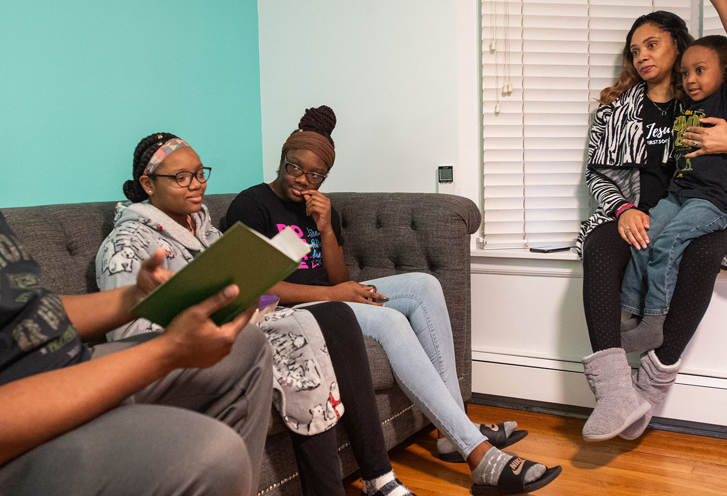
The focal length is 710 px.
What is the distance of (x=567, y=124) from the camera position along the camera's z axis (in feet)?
9.49

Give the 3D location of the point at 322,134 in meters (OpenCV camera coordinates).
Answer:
(-0.14, -0.39, 2.46)

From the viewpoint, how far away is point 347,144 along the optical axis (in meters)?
3.10

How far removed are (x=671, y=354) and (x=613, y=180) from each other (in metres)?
0.67

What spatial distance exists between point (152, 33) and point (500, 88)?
1.36 meters

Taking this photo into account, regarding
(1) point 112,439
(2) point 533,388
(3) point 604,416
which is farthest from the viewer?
(2) point 533,388

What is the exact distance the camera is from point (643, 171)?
261 centimetres

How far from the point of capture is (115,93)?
2428 mm

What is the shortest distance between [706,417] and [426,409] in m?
1.12

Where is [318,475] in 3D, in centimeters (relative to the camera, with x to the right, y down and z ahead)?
(-11, 53, 164)

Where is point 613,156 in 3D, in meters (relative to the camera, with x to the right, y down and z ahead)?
(0.90, -0.33, 2.62)

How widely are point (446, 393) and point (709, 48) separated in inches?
58.9

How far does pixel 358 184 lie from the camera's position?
3.10 m

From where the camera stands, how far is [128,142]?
2.48m

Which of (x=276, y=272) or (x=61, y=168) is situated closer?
(x=276, y=272)

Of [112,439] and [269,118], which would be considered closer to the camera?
[112,439]

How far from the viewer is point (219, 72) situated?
9.71 ft

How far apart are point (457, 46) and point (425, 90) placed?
211mm

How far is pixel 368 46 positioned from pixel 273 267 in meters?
2.16

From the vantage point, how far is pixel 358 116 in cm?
306

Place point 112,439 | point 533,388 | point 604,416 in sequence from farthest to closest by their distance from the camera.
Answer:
point 533,388
point 604,416
point 112,439

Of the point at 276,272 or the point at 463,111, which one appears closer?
the point at 276,272

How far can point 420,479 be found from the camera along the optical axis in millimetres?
2133
